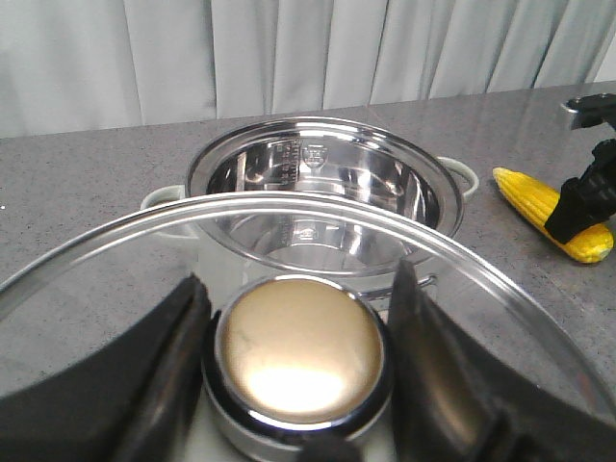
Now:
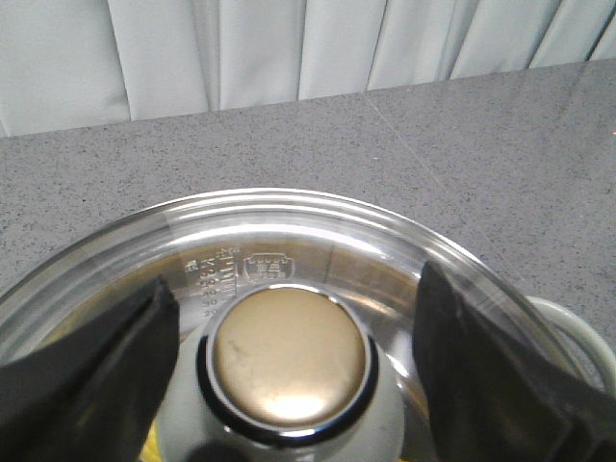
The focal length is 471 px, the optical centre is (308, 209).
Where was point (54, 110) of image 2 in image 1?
[173, 107]
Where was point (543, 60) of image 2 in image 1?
[496, 86]
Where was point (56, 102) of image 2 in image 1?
[175, 102]
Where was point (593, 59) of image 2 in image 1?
[535, 87]
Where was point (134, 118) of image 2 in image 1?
[218, 117]
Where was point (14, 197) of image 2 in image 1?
[155, 152]
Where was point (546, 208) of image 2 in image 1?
[485, 166]
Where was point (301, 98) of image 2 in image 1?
[325, 108]
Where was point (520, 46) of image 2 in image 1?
[477, 75]
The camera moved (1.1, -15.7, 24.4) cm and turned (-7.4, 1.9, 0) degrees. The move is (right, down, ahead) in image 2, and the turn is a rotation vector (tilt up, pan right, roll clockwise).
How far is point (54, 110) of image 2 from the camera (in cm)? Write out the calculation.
Same point in image 1: (173, 107)
Lens distortion: small
Corrected for the turn = (173, 107) rotated by (7.4, -1.9, 0) degrees = (150, 40)
Parallax in x = 150 - 54 = 96 px
Pixels from centre = 150 - 308 = -158 px
Depth = (focal length × move right - pixels from centre × move ahead) / parallax = (471 × 1.1 - (-158) × 24.4) / 96 = (518.1 - (-3855.2)) / 96 = 4373.3 / 96 = 45.6 cm
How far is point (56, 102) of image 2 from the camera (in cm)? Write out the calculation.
Same point in image 1: (175, 102)
Lens distortion: small
Corrected for the turn = (175, 102) rotated by (7.4, -1.9, 0) degrees = (152, 34)
Parallax in x = 152 - 56 = 96 px
Pixels from centre = 152 - 308 = -156 px
Depth = (focal length × move right - pixels from centre × move ahead) / parallax = (471 × 1.1 - (-156) × 24.4) / 96 = (518.1 - (-3806.4)) / 96 = 4324.5 / 96 = 45.0 cm
